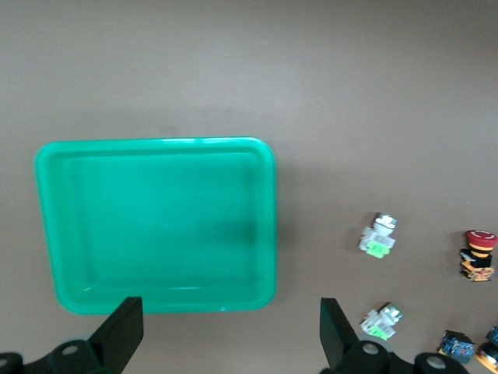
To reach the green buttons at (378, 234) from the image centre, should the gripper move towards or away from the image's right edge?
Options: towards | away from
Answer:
towards
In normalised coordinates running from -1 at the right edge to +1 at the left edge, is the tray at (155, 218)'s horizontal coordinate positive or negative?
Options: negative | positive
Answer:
positive
